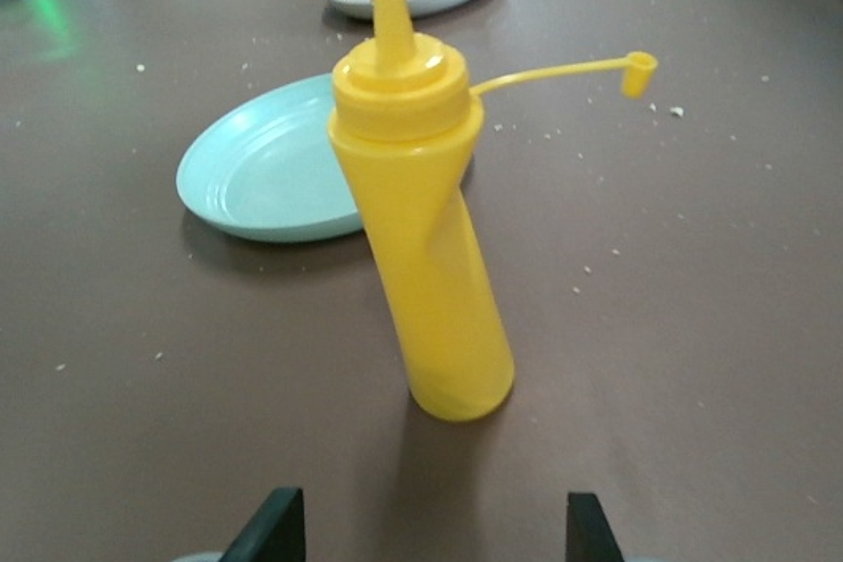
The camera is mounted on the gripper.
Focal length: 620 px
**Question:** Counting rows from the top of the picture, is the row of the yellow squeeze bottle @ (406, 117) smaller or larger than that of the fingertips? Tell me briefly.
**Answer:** The row number is smaller for the yellow squeeze bottle @ (406, 117).

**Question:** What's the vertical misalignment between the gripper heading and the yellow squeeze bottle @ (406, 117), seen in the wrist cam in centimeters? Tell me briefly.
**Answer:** Jog 10.6cm up.

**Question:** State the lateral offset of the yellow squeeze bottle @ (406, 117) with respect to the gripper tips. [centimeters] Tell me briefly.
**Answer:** It comes to 0.9cm to the left.

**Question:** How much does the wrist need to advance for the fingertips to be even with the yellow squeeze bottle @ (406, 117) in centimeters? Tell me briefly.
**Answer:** Roughly 1.4cm.

